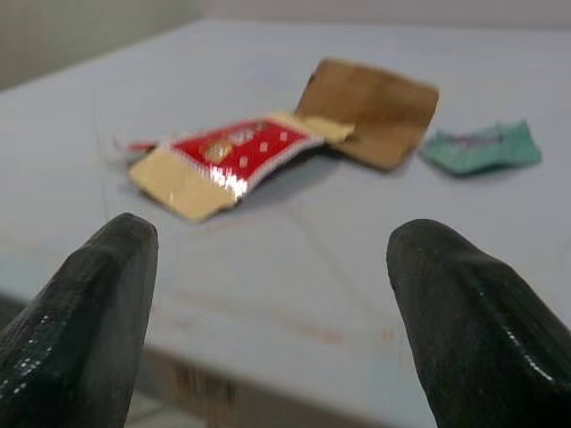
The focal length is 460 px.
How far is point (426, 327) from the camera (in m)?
0.083
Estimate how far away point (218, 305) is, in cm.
22.5
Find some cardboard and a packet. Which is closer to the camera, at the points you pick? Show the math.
Cardboard: pixel (389, 108), depth ≈ 37.0 cm
Packet: pixel (201, 174), depth ≈ 31.2 cm
Comparison: 31.2 < 37.0
Answer: packet
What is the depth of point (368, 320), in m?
0.212
